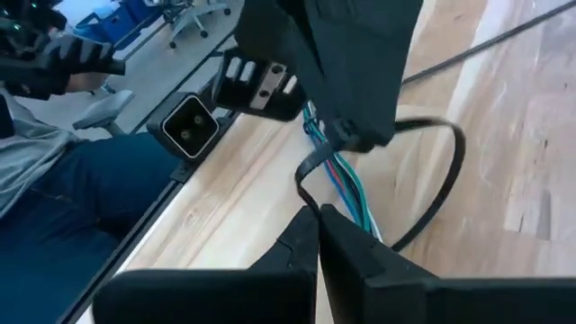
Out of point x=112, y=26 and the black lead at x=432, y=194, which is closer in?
The black lead at x=432, y=194, I think.

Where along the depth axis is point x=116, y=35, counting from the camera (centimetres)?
Point x=116, y=35 sits about 217.1 centimetres away.

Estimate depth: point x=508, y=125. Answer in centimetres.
That's 17.9 centimetres.

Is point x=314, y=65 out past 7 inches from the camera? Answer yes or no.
No

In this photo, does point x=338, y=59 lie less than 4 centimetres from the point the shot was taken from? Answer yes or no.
No

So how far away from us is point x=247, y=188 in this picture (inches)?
It's about 9.1 inches away.

